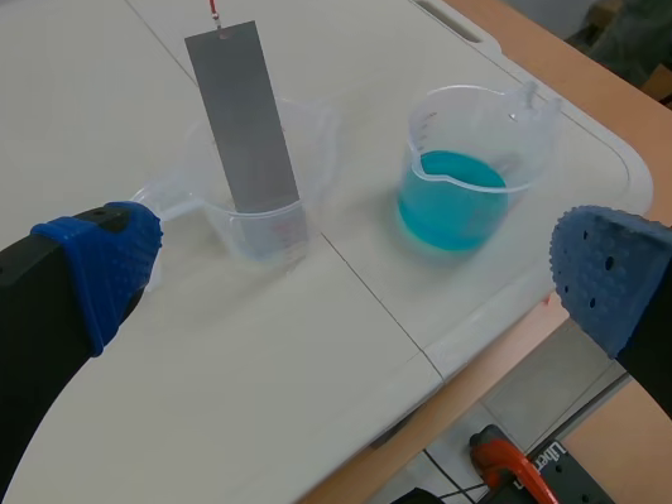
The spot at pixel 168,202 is 0.0in above the table.
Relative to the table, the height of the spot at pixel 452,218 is 1.8in.
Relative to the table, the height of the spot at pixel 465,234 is 1.1in.
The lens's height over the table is 12.9in.
